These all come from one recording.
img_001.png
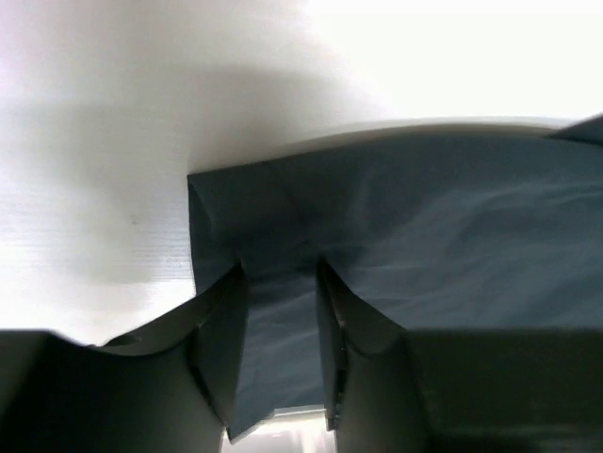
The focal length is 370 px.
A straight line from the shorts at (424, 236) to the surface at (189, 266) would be 0.09 m long.
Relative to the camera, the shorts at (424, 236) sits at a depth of 0.14 m.
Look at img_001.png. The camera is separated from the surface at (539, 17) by 0.08 m.
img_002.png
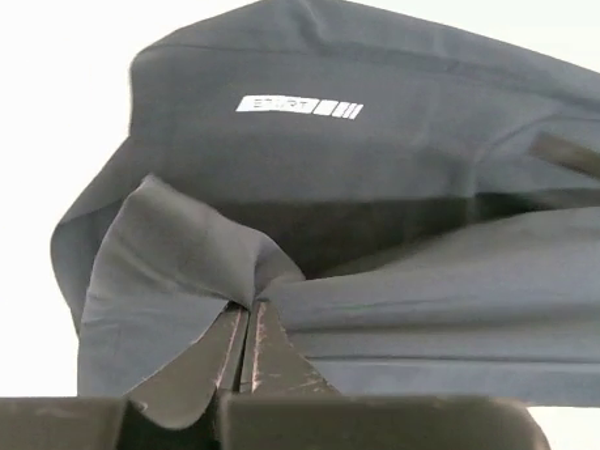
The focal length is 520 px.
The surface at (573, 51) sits 0.29 m from the camera.
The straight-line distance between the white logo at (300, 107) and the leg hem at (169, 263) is 0.11 m.
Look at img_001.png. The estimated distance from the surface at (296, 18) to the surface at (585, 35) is 0.07 m.
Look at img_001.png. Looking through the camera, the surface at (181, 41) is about 0.08 m away.
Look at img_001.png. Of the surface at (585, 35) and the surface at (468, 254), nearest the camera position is the surface at (585, 35).
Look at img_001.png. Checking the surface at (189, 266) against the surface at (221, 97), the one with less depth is the surface at (221, 97).
